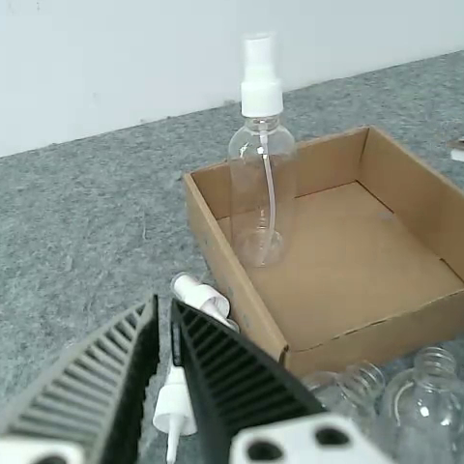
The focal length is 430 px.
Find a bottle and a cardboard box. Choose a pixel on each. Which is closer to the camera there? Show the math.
Bottle: at (261, 149), depth ~ 30.3 cm
Cardboard box: at (396, 266), depth ~ 36.4 cm
Comparison: 30.3 < 36.4
Closer: bottle
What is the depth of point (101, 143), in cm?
53.5
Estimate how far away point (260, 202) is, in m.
0.333
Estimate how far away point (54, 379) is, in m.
0.093
